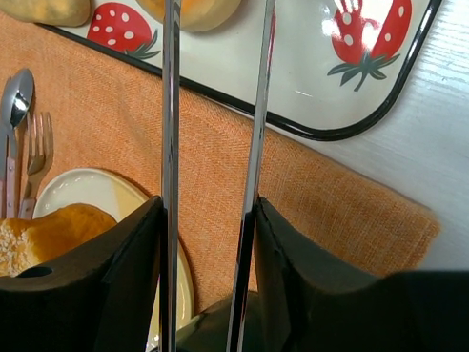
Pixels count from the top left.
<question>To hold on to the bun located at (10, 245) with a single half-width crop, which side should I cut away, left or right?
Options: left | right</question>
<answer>right</answer>
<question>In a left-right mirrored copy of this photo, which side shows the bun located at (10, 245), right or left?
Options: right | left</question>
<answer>right</answer>
